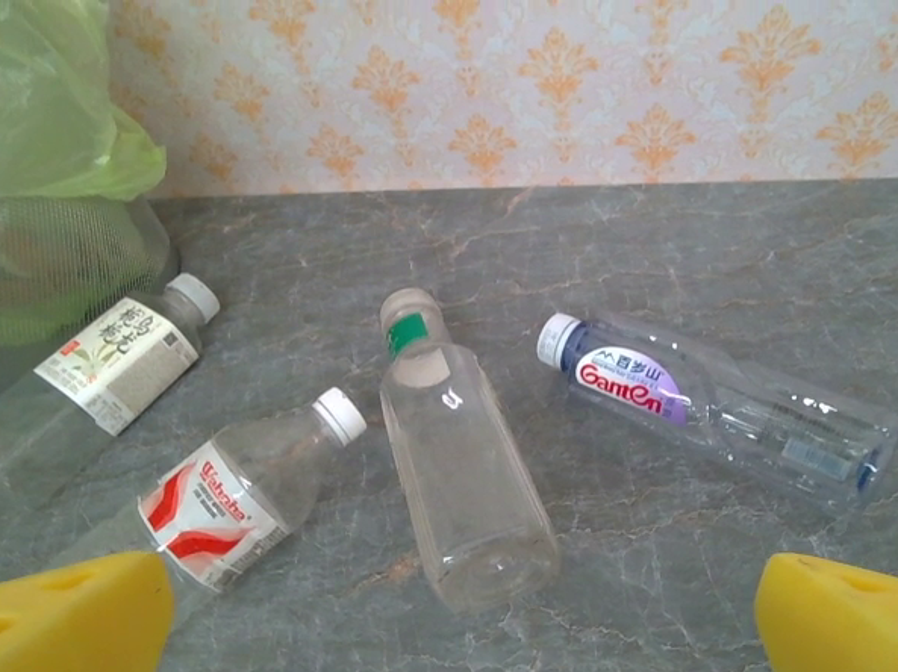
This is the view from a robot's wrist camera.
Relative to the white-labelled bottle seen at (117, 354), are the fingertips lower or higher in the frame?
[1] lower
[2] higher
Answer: [1] lower
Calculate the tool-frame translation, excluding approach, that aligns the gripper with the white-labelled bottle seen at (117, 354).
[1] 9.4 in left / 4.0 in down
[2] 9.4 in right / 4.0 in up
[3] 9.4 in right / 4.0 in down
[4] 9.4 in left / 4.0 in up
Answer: [1] 9.4 in left / 4.0 in down
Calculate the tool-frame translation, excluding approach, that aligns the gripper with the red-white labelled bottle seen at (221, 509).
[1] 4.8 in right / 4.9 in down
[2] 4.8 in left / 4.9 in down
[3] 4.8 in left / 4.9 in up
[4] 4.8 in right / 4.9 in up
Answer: [2] 4.8 in left / 4.9 in down
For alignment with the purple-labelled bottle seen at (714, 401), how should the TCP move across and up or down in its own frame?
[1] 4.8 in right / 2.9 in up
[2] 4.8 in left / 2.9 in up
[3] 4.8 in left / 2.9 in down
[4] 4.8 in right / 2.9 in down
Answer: [4] 4.8 in right / 2.9 in down
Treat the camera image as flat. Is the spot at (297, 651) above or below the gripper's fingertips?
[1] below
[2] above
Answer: [1] below
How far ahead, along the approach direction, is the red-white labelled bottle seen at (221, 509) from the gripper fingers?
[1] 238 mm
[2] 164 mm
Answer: [2] 164 mm
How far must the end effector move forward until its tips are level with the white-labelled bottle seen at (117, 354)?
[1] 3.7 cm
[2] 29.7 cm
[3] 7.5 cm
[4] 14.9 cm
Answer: [2] 29.7 cm
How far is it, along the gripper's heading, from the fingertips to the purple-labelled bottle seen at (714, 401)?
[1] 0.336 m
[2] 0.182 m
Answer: [2] 0.182 m
